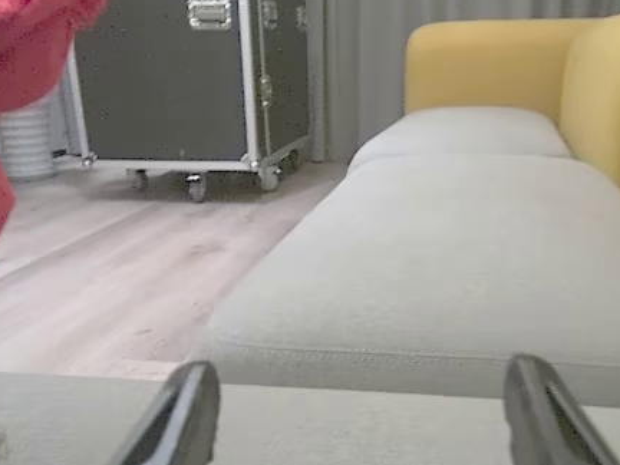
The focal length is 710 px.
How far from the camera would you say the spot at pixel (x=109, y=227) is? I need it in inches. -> That's 99.5 inches.
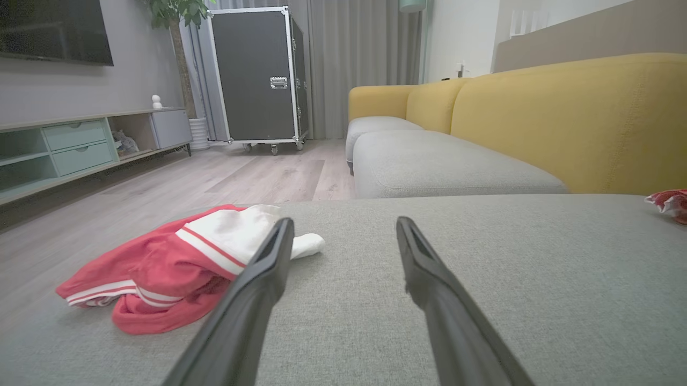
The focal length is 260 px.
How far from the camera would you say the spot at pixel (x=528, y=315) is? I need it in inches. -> That's 9.2 inches.
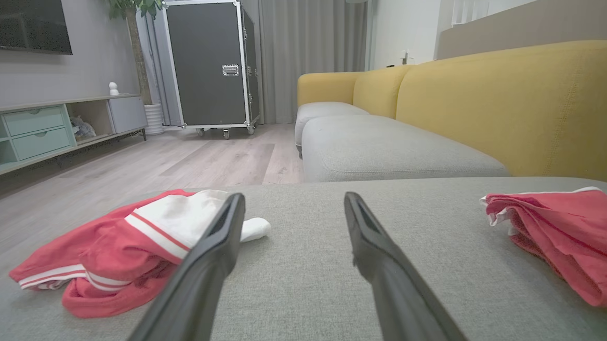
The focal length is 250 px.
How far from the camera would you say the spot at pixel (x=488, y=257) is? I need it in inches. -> That's 11.1 inches.
